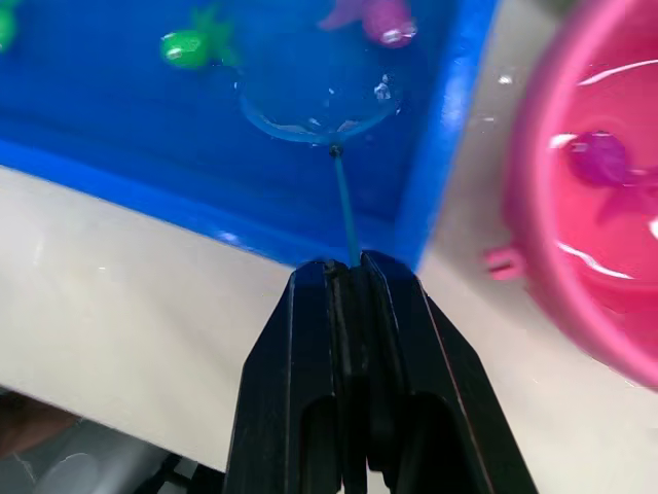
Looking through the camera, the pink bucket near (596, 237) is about 16.2 centimeters away.
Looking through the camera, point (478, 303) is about 18.1 centimeters away.
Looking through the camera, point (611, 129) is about 15.2 centimeters away.
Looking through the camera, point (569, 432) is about 18.2 centimeters away.
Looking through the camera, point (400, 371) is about 6.0 centimeters away.
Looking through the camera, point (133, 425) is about 25.4 centimeters away.
